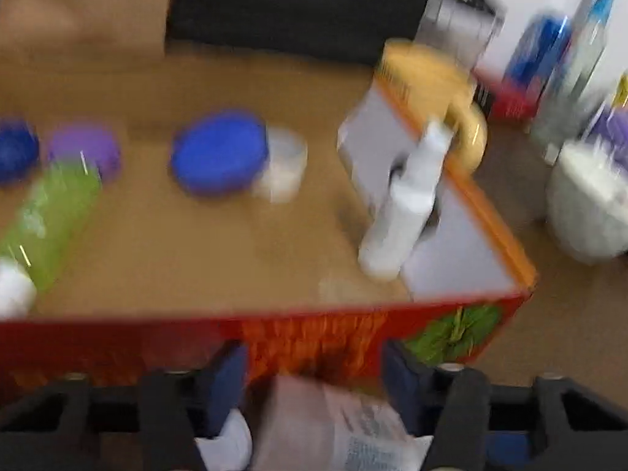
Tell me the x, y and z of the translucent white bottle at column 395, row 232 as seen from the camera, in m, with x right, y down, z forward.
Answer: [0.047, -0.002, 0.271]
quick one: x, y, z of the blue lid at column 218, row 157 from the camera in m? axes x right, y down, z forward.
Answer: [-0.064, -0.051, 0.292]
